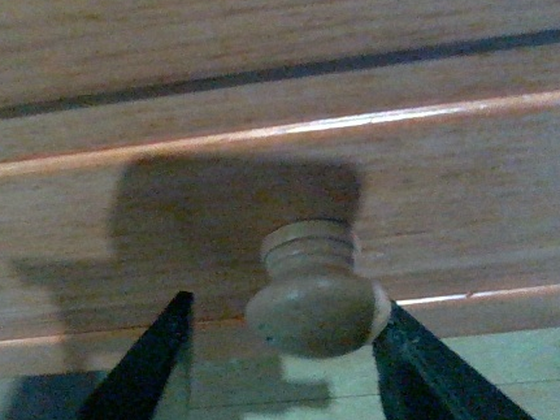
Is the separation between the spot at (21, 152) and the camera under 10 centimeters?
yes
depth from camera for the round wooden knob near (316, 301)
Tell me briefly.
The round wooden knob near (316, 301) lies at roughly 8.0 centimeters from the camera.
Can you tell if the spot at (38, 37) is more than 10 centimeters away from the camera?
no
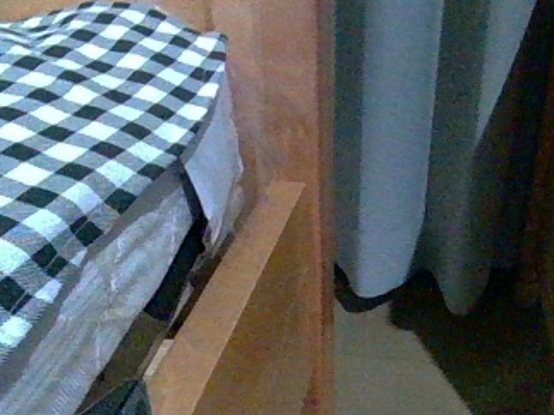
Is the separation between the spot at (138, 247) and the camera under 40 centimeters?
yes
depth from camera for the spot at (81, 261)
Tell me briefly.
The spot at (81, 261) lies at roughly 24.0 centimeters from the camera.
Can you tell if the spot at (311, 170) is more than 80 centimeters away from the camera?
no
